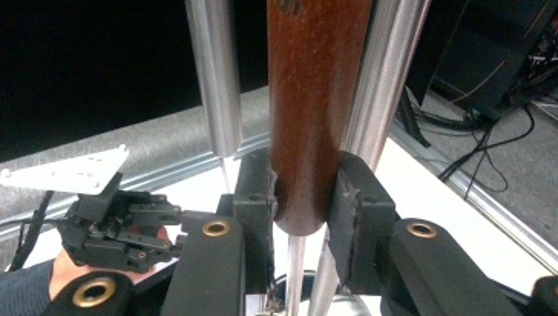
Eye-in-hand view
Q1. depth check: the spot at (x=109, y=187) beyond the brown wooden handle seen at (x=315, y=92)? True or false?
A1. True.

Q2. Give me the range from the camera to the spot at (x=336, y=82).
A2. 70 mm.

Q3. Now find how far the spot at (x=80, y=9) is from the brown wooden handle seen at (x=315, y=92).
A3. 1125 mm.

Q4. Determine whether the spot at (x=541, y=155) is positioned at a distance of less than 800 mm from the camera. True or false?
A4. False.

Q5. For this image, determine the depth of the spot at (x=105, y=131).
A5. 1236 mm.

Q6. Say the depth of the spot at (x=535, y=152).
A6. 1493 mm.

